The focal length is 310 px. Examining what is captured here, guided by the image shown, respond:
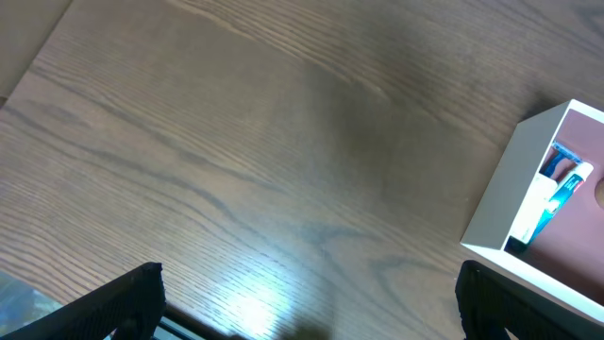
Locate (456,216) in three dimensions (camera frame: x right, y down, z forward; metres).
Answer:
(0.203, 0.062, 0.407)

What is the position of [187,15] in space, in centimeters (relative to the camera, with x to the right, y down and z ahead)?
(-17.7, -23.5, 46.2)

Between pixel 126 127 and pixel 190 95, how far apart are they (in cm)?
10.1

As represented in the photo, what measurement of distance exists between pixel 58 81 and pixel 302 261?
44.6 cm

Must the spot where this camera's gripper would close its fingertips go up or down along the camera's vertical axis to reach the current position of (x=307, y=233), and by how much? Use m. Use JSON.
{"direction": "down", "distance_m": 0.051}

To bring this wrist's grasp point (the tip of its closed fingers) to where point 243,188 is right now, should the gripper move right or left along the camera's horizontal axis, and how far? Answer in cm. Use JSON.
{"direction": "left", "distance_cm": 8.1}

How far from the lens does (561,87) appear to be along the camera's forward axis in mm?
430

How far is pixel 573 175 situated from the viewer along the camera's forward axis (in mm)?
387

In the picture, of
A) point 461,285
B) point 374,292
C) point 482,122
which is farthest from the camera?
point 482,122

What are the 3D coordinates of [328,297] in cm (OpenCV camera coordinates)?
(3.2, 16.6, 39.7)

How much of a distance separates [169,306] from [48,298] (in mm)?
166

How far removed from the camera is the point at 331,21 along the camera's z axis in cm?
45.4

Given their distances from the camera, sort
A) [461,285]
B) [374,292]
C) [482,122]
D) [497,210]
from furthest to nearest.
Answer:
[482,122] > [374,292] > [497,210] > [461,285]

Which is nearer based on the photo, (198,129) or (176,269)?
(176,269)

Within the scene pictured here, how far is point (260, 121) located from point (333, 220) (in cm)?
17.2

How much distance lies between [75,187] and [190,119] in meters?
0.187

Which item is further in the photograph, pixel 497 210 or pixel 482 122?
pixel 482 122

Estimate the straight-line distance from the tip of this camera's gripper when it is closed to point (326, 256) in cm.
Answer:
32.1

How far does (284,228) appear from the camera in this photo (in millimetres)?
411

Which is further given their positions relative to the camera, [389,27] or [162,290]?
[389,27]

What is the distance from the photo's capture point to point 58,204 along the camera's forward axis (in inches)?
16.70

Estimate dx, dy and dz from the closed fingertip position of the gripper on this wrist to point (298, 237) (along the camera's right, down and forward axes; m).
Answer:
(-0.006, 0.056, 0.314)

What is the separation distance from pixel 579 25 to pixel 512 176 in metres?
0.279

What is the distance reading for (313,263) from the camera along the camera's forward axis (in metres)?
0.404

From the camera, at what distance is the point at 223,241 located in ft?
1.348

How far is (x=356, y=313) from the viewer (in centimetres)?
39.3

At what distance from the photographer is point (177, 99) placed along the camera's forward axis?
0.442 m
